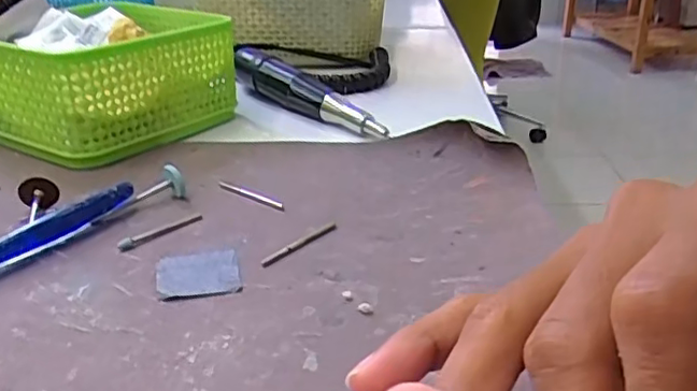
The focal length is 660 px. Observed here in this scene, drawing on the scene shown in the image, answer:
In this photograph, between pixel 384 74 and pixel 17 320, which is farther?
pixel 384 74

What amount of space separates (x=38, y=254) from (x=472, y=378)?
0.21m

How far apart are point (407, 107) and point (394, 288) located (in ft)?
1.00

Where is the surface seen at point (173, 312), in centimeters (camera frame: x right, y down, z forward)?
(-6.3, 4.2, 23.9)

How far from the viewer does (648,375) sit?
0.11 meters

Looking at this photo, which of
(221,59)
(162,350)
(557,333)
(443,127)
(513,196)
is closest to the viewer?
(557,333)

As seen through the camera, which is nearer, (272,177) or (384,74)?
(272,177)

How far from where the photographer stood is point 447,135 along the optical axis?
1.185 feet

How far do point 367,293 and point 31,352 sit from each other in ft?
0.39

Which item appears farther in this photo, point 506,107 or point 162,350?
point 506,107

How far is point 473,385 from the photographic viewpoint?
13.8 centimetres

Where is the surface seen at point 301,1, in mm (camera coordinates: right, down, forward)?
(-37, -154, 524)

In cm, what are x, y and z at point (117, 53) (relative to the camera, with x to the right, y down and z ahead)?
(-12.4, -7.6, 35.3)

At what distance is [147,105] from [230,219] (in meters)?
0.12

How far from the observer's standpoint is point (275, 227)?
300 millimetres

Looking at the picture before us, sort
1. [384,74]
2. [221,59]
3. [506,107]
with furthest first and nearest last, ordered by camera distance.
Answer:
[506,107]
[384,74]
[221,59]

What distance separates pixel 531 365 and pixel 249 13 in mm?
448

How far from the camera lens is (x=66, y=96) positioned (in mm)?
343

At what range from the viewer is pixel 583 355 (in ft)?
0.42

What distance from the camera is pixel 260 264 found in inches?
10.53

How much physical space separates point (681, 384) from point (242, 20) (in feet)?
1.56

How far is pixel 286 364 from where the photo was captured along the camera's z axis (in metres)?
0.21

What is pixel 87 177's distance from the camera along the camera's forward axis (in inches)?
14.20
